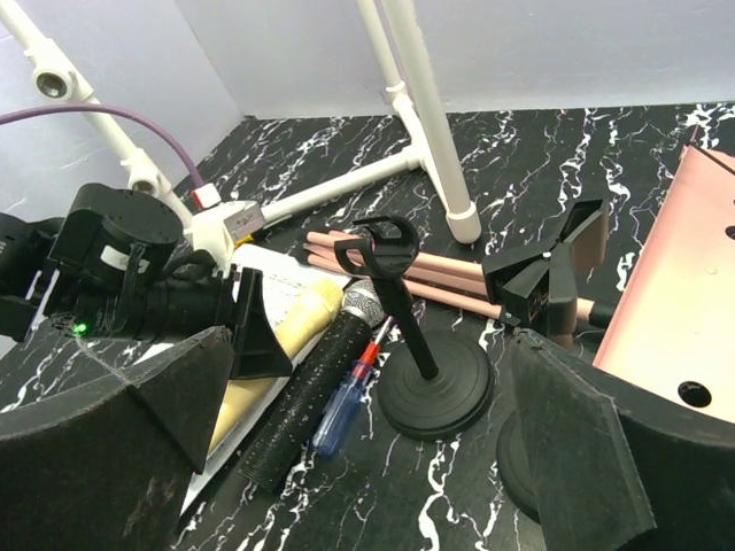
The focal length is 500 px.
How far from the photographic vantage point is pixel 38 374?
71.1 cm

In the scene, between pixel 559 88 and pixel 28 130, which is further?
pixel 28 130

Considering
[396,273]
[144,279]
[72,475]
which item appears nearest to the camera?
[72,475]

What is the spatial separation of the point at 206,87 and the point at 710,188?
933 millimetres

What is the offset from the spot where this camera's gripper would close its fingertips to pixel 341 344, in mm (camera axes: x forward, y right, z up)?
(362, -26, -52)

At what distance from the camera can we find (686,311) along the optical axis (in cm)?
34.6

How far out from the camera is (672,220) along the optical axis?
0.39m

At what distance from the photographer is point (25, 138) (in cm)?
79.4

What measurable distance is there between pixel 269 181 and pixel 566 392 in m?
0.81

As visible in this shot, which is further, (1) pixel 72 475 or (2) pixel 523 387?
(2) pixel 523 387

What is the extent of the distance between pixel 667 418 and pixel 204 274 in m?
0.39

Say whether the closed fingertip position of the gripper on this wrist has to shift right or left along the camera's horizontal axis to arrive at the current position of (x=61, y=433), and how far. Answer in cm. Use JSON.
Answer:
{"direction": "left", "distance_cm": 4.5}

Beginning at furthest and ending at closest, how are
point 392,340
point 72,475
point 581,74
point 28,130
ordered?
point 28,130 → point 581,74 → point 392,340 → point 72,475

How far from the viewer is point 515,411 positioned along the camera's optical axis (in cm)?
41.4

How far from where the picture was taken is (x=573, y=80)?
0.70 m

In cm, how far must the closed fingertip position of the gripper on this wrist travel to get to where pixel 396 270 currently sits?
17.2

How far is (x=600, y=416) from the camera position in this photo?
0.08 meters

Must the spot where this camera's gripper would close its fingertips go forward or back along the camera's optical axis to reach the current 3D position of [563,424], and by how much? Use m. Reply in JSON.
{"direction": "back", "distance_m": 0.047}

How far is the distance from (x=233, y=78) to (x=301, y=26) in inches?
9.37

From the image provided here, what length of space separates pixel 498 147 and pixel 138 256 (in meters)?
0.52

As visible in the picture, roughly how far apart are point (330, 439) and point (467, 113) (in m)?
0.57

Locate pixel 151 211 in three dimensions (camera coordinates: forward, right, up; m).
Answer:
(0.362, -0.154, 0.045)

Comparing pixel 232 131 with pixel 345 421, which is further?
pixel 232 131

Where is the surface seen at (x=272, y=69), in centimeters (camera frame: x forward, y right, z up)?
(96.4, -18.0, 39.4)

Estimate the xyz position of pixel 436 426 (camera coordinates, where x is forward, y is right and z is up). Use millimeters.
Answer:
(426, 60, -130)

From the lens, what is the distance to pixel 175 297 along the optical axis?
1.292ft

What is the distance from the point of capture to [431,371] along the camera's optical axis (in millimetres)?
446
